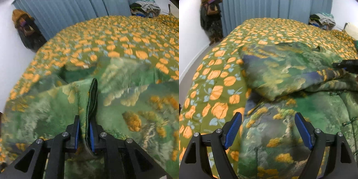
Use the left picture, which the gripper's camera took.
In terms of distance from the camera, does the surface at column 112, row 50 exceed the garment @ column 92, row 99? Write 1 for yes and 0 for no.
1

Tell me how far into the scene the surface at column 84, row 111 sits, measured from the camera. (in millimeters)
124mm

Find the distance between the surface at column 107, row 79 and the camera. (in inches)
6.7in

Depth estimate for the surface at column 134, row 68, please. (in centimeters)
17.6cm

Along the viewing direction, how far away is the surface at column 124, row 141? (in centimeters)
6.6cm

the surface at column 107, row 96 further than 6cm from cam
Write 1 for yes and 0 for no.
1

